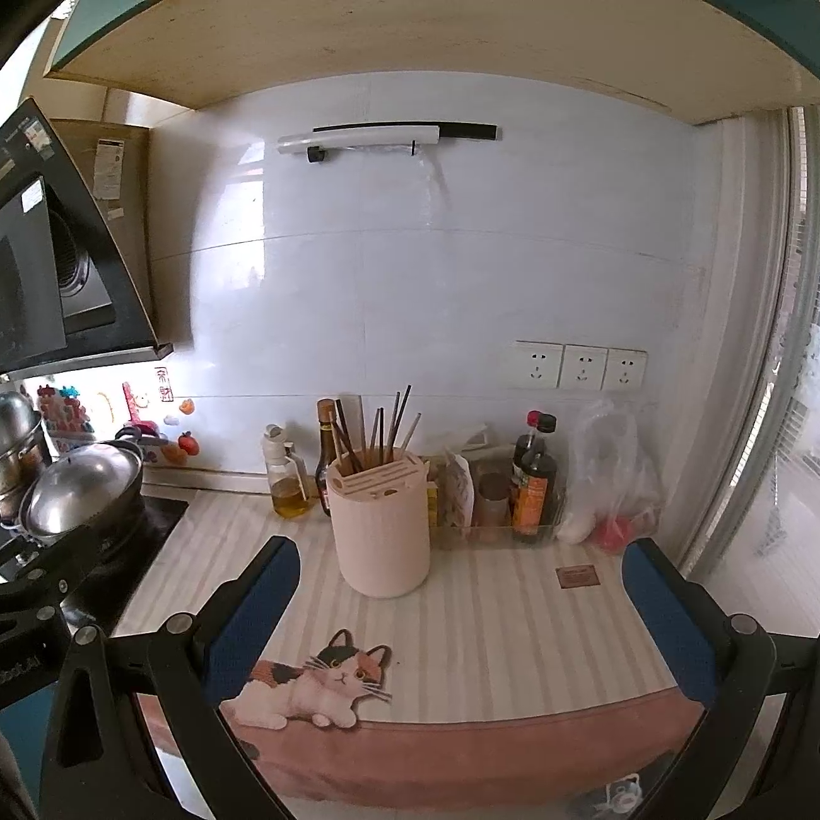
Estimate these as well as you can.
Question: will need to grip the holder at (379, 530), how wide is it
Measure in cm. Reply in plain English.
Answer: It's about 13.5 cm across.

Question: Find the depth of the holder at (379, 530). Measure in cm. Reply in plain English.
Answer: It's about 48.1 cm away.

